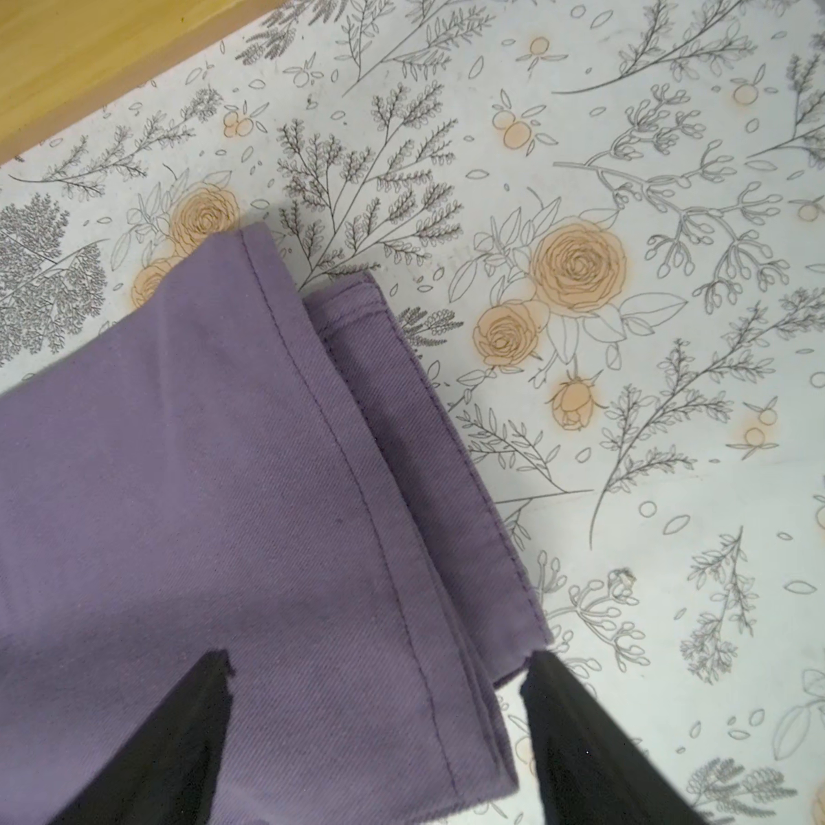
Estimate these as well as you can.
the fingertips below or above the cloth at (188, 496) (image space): below
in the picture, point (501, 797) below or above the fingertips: below
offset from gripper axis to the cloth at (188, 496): 3.1 inches left and 1.0 inches down
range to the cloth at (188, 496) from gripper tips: 4.9 inches
